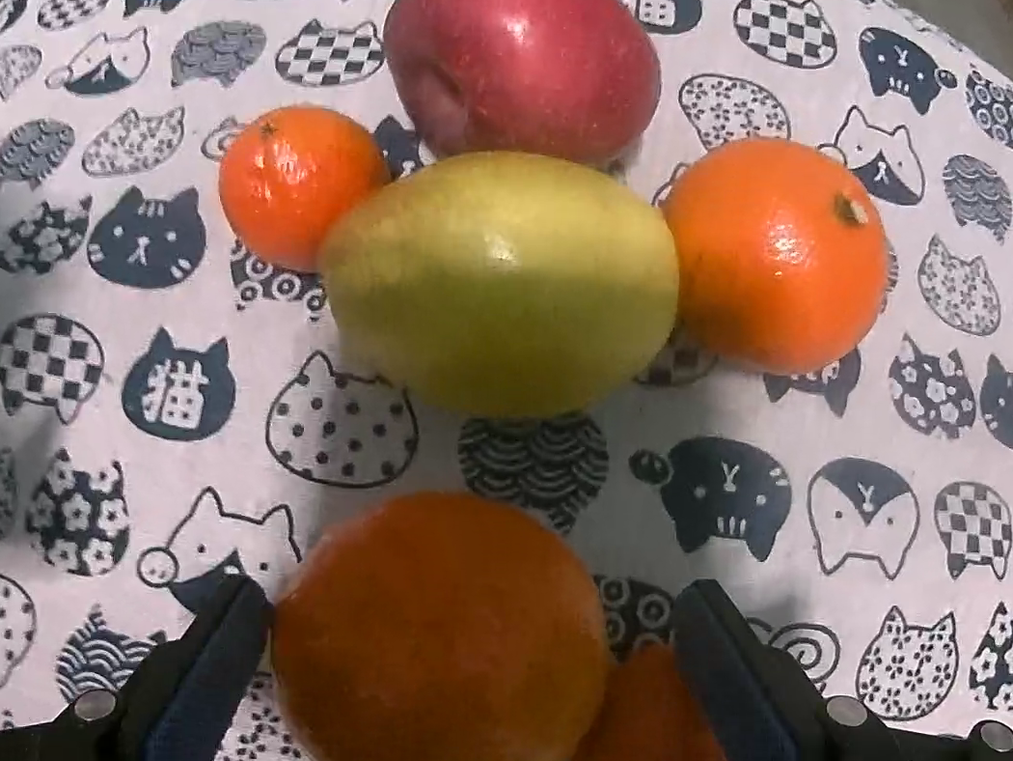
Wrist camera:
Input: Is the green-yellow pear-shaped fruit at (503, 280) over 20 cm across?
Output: no
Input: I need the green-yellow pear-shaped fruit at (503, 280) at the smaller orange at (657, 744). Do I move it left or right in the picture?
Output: right
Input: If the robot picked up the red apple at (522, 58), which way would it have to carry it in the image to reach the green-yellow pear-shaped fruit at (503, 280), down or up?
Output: down
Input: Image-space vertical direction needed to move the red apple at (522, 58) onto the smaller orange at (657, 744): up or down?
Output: down
